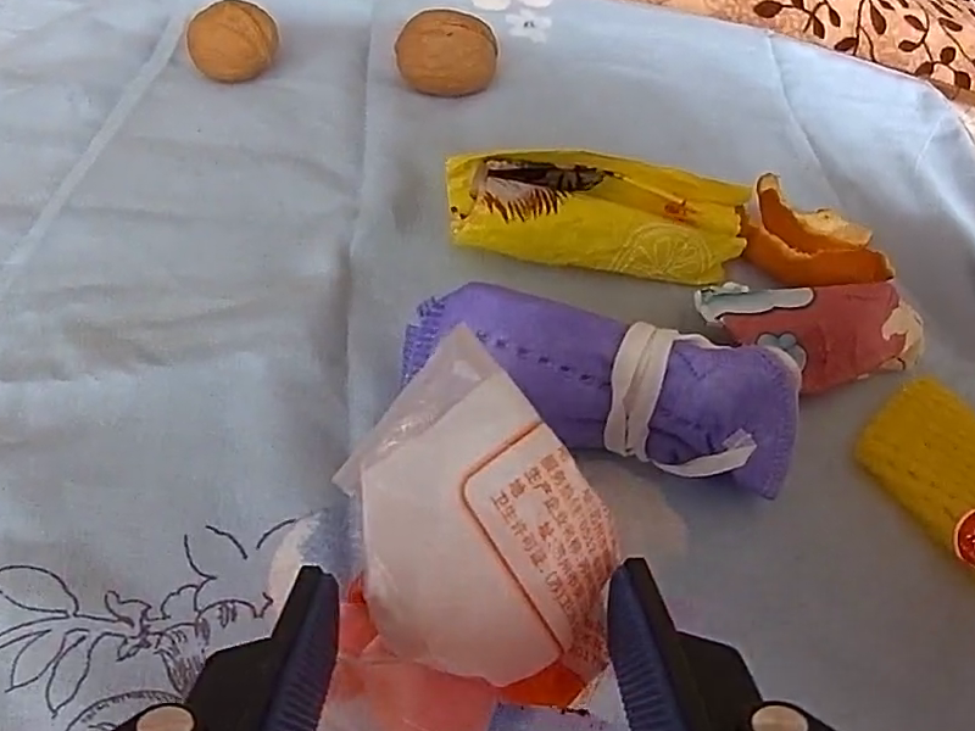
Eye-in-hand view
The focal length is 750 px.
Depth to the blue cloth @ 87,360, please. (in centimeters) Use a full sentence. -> The depth of the blue cloth @ 87,360 is 17.6 centimeters.
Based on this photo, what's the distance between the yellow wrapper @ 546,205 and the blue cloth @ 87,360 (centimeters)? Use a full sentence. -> A string stretched from the yellow wrapper @ 546,205 to the blue cloth @ 87,360 would measure 13.3 centimeters.
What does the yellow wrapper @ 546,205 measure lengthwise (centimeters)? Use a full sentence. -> The actual length of the yellow wrapper @ 546,205 is close to 9.3 centimeters.
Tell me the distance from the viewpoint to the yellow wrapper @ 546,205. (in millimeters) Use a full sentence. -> Looking through the camera, the yellow wrapper @ 546,205 is about 209 millimeters away.
